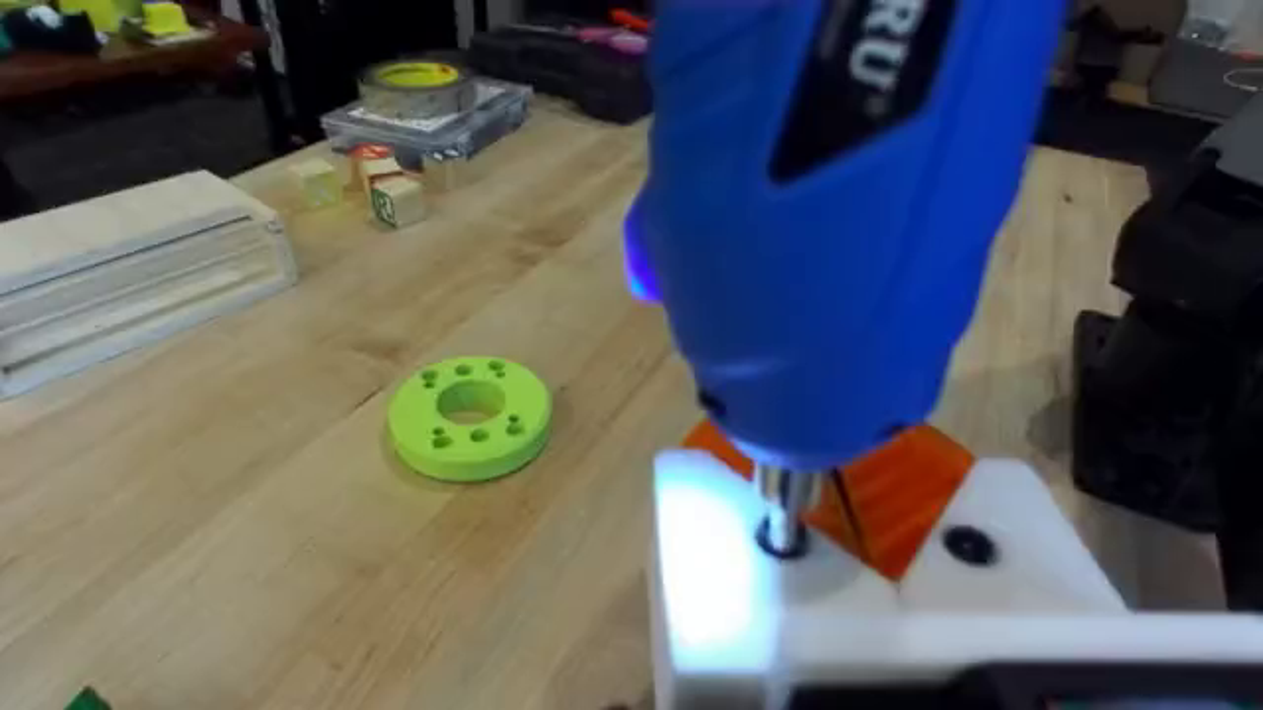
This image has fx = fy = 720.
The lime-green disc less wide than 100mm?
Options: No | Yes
Yes
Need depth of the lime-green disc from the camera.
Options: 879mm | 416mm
416mm
